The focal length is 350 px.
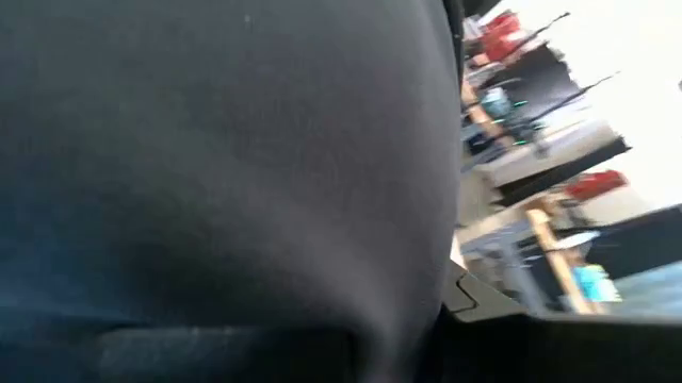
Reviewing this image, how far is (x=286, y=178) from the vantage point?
6.5 cm

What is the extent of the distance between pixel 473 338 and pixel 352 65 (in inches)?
2.09

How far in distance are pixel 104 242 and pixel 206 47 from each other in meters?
0.037

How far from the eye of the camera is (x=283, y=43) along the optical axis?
65 mm

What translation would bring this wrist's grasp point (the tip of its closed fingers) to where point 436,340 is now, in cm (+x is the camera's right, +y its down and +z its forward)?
(0.7, 0.9, -4.5)

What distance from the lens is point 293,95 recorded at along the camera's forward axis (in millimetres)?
65

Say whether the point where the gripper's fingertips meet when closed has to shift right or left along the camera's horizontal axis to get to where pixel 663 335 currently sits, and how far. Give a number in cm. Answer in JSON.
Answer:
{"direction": "right", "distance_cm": 2.1}

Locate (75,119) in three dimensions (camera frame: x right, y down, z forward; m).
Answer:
(-0.042, -0.011, 0.054)

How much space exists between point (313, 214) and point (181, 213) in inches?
0.92

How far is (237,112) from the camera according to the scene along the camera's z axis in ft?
0.204

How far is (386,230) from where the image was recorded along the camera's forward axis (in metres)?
0.075

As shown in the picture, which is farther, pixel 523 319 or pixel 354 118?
pixel 354 118

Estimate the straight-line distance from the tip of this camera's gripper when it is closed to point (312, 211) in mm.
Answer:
48

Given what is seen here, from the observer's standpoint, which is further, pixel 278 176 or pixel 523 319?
pixel 278 176

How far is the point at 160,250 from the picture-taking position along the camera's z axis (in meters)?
0.057

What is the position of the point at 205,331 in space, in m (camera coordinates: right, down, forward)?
(-0.014, 0.014, 0.034)

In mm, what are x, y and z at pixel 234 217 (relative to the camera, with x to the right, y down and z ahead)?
(-19, 4, 60)

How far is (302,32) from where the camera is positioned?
0.066 meters

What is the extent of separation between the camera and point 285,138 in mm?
65

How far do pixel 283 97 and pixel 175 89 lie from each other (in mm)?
19

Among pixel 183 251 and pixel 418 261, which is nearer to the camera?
pixel 183 251

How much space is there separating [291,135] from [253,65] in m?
0.014

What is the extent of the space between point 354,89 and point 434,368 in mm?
56

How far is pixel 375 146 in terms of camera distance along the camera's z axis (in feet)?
0.232
